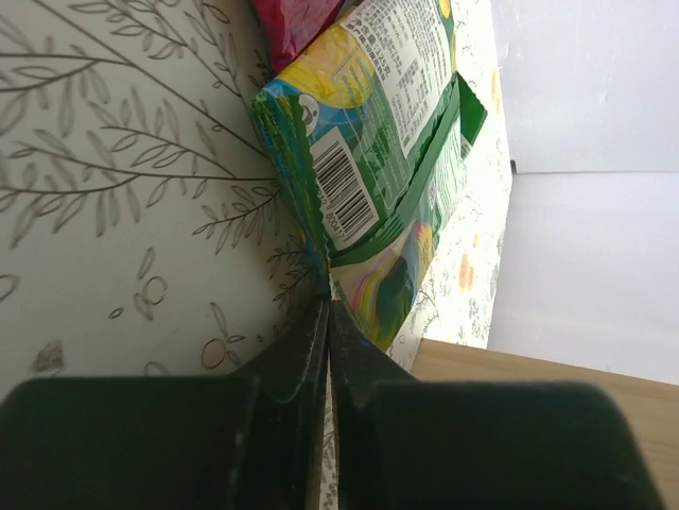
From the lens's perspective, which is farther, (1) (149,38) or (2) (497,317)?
(2) (497,317)

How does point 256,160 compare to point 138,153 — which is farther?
point 256,160

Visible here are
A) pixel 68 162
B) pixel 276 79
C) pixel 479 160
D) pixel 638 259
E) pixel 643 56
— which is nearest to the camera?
pixel 68 162

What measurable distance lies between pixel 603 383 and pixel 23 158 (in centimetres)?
27.1

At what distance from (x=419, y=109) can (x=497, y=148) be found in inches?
15.10

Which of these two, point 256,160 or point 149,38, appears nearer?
point 149,38

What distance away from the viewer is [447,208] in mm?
203

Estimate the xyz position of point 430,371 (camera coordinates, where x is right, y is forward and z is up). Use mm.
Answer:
(63, 266, -72)

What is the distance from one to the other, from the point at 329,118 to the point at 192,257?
1.97 inches

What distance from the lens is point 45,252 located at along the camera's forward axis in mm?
71

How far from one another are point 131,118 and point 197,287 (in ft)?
0.134

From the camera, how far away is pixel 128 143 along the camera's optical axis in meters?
0.082

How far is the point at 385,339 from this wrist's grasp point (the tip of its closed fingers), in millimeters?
28

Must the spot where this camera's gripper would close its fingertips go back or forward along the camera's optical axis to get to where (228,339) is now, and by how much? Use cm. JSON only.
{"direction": "back", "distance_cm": 3.6}

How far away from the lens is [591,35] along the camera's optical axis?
43.4 cm

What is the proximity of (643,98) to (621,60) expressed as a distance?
71 millimetres

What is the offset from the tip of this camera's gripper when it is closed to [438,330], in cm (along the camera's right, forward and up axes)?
(8.5, 17.3, -3.8)

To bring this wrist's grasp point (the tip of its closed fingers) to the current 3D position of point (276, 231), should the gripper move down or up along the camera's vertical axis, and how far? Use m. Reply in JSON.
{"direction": "up", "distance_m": 0.026}

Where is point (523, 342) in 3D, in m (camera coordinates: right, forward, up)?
(0.282, 0.606, -0.122)

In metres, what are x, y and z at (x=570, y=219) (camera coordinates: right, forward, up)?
(0.370, 0.639, 0.061)

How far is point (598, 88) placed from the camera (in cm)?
49.6

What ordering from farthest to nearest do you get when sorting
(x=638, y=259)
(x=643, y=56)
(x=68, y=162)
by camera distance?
(x=638, y=259), (x=643, y=56), (x=68, y=162)

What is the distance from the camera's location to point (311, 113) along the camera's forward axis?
0.105 metres

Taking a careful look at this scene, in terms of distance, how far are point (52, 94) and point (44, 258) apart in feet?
0.092

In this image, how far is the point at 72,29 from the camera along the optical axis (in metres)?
0.071

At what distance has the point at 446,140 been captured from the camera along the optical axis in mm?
181

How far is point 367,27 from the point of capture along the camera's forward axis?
0.397 feet
